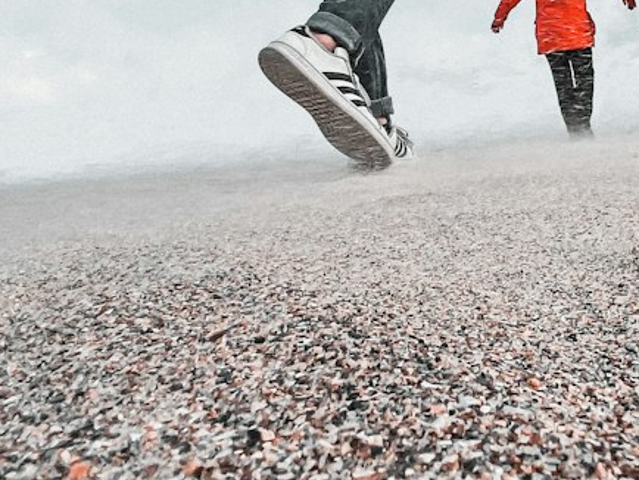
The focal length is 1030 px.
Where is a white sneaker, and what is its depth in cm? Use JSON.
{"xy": [327, 94], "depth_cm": 221.9}
